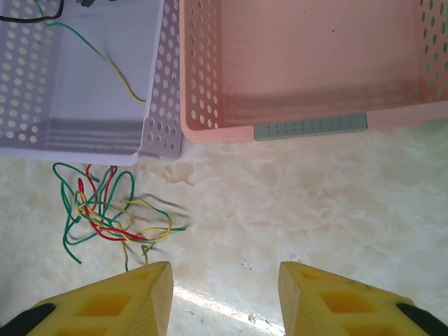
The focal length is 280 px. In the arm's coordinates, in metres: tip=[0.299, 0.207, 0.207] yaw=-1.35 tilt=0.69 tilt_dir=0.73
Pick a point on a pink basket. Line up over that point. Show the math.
Pink basket: at (308, 126)
Going straight down, the gripper lands at: (298, 231)
Gap right in the image ~ 0.021 m
Gap up in the image ~ 0.081 m
Image right, in the arm's axes = (cos(yaw), sin(yaw)) = (cos(-1.35), sin(-1.35)) = (0.219, -0.976)
Image up, in the arm's axes = (-sin(yaw), cos(yaw)) = (0.976, 0.219)
Move = gap right * image right + gap up * image up = 0.021 * (0.219, -0.976) + 0.081 * (0.976, 0.219) = (0.084, -0.003) m
Target = tip + move = (0.299, 0.207) + (0.084, -0.003) = (0.383, 0.204) m
Length of the move = sqrt(0.084**2 + (-0.003)**2) = 0.084 m
Lined up before moving (within 0.02 m)? 0.084 >= 0.02, so no
